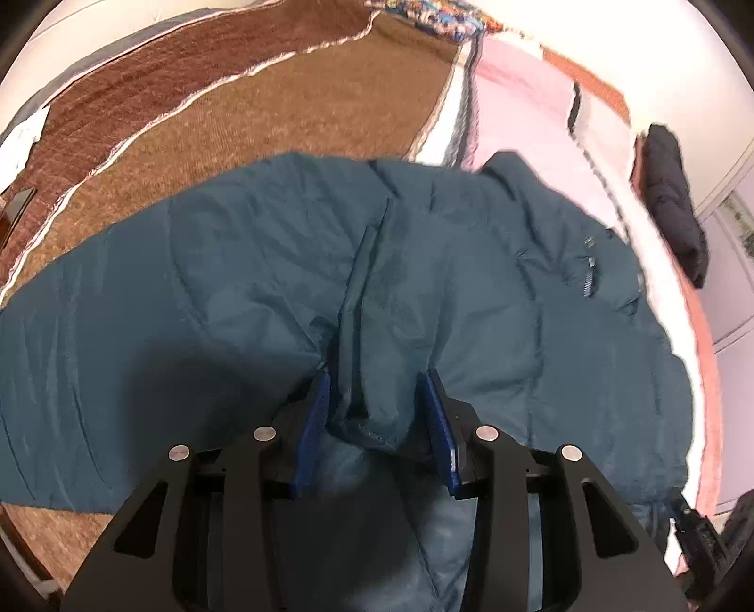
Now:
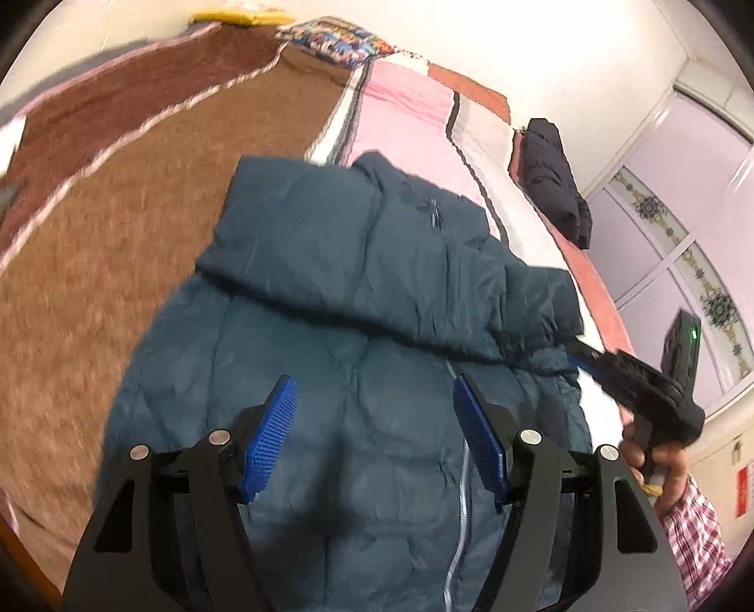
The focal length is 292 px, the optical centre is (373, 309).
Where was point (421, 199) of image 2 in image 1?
[579, 244]
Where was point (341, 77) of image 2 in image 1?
[447, 52]
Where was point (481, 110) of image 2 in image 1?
[601, 106]
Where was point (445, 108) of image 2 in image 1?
[565, 99]
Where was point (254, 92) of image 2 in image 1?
[340, 61]
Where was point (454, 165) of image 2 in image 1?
[587, 175]
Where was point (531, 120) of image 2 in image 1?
[652, 126]
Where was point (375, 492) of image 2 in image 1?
out of view
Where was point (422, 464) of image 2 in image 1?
out of view
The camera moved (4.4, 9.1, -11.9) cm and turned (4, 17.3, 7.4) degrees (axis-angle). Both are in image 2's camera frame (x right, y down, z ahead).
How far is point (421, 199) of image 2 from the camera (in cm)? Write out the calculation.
In image 1: (579, 244)
Lens distortion: too large to triangulate
Depth by eye ≈ 38.9 cm
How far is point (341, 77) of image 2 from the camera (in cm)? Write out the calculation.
In image 1: (447, 52)
Lens distortion: too large to triangulate
Depth by eye ≈ 78.3 cm
